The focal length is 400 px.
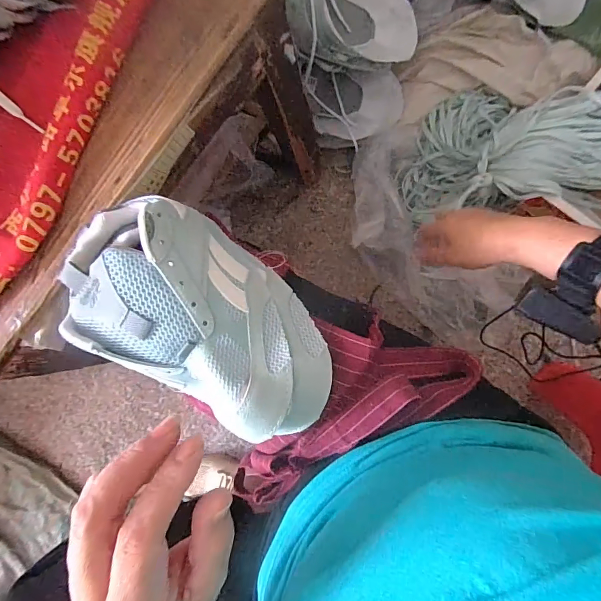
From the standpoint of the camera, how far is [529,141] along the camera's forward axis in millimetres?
570

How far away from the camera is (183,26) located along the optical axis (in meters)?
0.331

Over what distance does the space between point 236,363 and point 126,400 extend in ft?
2.093

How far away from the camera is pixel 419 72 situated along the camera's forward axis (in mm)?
702

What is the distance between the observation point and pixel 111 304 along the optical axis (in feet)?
0.993

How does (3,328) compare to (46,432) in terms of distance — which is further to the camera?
(46,432)

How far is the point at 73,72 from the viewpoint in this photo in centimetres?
31.8

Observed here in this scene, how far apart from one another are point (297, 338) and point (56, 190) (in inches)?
9.34

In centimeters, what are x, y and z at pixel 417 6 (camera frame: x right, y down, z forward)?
(20.5, -51.6, 70.4)

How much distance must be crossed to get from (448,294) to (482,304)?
57 millimetres

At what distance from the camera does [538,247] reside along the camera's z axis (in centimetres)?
38.1

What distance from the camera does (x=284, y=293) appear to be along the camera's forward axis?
0.354 meters

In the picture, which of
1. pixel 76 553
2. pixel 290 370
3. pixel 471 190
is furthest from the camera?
pixel 471 190

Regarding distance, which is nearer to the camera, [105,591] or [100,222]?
[105,591]

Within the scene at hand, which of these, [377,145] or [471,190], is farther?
[377,145]

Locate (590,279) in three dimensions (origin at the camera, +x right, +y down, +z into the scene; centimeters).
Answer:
(24.9, -1.8, 34.4)

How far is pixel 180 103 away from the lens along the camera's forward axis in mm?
338

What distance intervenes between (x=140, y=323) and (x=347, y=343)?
166 mm

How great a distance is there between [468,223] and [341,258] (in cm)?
36.5

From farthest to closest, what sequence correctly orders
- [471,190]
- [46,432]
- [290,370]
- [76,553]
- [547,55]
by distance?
[46,432] → [547,55] → [471,190] → [290,370] → [76,553]

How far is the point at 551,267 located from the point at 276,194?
52.6cm

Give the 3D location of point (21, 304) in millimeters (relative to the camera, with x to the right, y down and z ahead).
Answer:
(-249, 4, 358)

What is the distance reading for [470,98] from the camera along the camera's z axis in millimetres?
679
